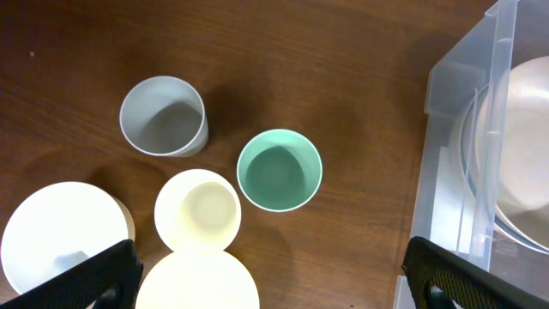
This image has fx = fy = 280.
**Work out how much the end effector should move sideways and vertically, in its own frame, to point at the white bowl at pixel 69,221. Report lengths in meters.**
0.234 meters to the left, then 0.135 meters down

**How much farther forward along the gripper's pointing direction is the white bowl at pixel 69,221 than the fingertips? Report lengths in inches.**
7.0 inches

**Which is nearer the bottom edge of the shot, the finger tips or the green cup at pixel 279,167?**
the finger tips

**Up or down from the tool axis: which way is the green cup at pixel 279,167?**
down

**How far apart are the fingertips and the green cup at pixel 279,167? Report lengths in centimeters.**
24.3 centimeters

